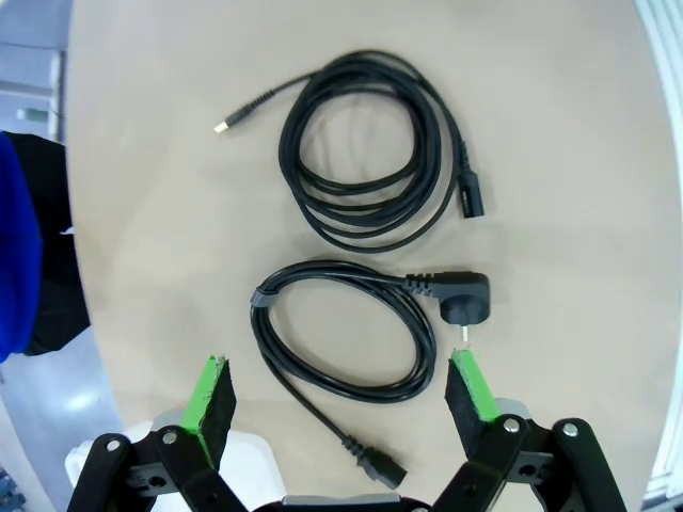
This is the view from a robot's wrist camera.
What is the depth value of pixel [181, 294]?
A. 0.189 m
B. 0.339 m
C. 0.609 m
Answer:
B. 0.339 m
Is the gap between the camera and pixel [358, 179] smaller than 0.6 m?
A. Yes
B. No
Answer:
A. Yes
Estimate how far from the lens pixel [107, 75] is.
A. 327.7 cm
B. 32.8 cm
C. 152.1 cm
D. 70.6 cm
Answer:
B. 32.8 cm
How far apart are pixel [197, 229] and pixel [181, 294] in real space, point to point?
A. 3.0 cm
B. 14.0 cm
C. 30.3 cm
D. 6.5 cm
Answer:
D. 6.5 cm
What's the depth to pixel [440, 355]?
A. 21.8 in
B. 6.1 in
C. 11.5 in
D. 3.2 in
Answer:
C. 11.5 in
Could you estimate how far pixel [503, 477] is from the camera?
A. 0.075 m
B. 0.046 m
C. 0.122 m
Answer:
A. 0.075 m
